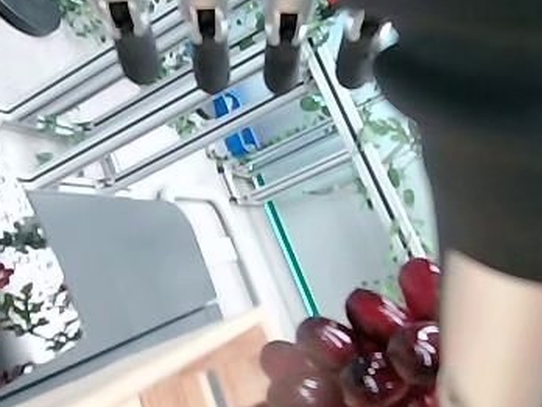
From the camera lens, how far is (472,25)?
0.055 m

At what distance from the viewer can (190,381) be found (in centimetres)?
39.0

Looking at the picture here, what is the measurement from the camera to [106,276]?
46.3cm

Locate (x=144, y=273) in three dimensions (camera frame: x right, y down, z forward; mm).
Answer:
(-138, 76, 526)

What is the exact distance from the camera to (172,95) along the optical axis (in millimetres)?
1131

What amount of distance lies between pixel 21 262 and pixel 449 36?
14.92 inches

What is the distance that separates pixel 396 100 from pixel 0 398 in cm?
32.7

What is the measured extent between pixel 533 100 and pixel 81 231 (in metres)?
0.456

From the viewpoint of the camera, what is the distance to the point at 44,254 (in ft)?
1.293

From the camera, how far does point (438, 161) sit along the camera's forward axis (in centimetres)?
6.6

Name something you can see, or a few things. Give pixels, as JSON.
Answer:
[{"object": "grapes", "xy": [338, 373]}]

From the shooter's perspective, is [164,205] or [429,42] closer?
[429,42]

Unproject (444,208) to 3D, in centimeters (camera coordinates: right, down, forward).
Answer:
(2.5, 0.1, 7.0)

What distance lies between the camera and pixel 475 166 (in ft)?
0.201

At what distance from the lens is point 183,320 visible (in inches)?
22.17

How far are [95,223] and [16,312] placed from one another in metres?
0.156
